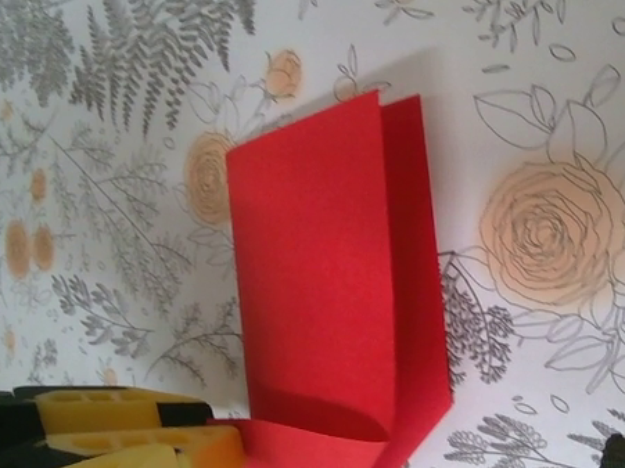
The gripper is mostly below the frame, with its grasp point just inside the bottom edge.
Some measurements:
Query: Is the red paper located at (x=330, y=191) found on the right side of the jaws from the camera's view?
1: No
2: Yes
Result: 1
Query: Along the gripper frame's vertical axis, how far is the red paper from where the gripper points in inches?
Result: 0.8 inches up
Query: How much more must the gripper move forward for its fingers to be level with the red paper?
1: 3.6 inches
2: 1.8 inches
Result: 1
